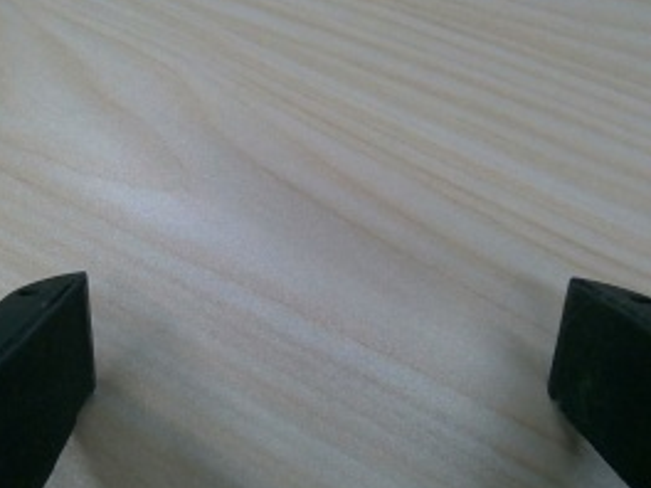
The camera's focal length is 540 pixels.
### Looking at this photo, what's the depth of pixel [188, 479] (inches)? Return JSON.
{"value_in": 3.5}

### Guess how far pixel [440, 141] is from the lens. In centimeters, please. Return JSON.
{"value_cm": 13.2}

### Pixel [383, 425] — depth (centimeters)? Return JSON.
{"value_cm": 9.8}

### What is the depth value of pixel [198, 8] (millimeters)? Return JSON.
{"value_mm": 149}

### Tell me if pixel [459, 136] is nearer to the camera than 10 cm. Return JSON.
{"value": false}

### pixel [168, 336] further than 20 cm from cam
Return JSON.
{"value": false}

